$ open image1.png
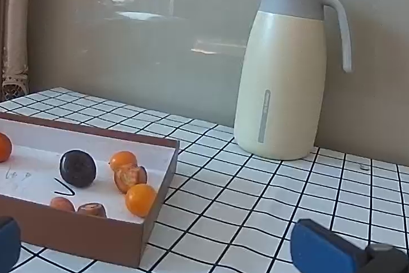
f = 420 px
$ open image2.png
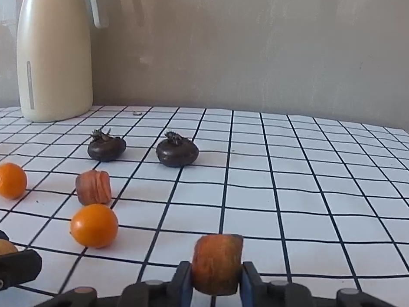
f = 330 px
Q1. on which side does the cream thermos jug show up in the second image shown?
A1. Left

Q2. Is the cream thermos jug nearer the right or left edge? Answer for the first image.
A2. Right

